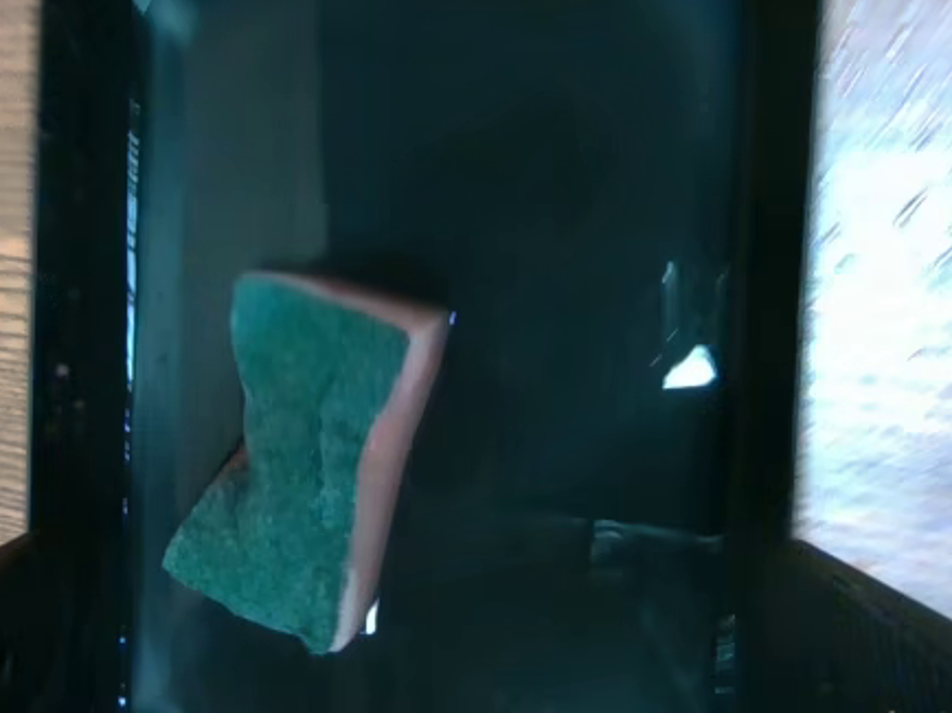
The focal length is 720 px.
> Along the direction of approach, how far does the sponge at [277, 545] lie ahead of the tips?
a: 69 mm
b: 132 mm
a
> what's the side-to-side gap from the fingers to the sponge
a: right 35 mm
b: left 35 mm
b
